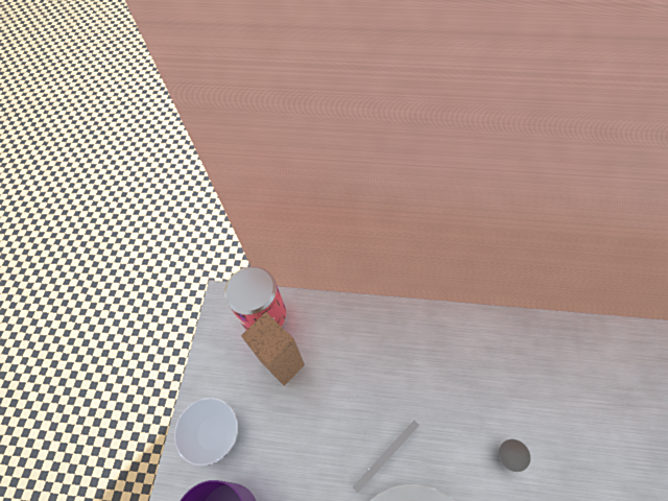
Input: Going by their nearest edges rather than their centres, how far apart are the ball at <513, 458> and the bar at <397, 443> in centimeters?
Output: 10.9 cm.
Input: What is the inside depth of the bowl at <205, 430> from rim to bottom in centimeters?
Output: 3.4 cm.
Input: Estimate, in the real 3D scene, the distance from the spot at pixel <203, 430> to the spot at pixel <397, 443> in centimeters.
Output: 27.7 cm.
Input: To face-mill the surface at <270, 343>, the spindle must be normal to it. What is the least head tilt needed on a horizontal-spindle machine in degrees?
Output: 90 degrees.
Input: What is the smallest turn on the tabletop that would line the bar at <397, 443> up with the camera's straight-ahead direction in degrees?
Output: 51 degrees.
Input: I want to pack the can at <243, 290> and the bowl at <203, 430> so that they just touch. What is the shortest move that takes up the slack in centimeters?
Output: 10.7 cm.
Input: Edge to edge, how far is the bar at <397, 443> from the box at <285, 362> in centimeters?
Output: 16.5 cm.
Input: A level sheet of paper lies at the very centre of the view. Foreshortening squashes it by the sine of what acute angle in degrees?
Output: 62 degrees.
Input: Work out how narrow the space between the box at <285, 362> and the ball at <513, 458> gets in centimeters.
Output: 29.3 cm.
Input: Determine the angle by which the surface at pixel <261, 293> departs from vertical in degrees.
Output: 90 degrees.
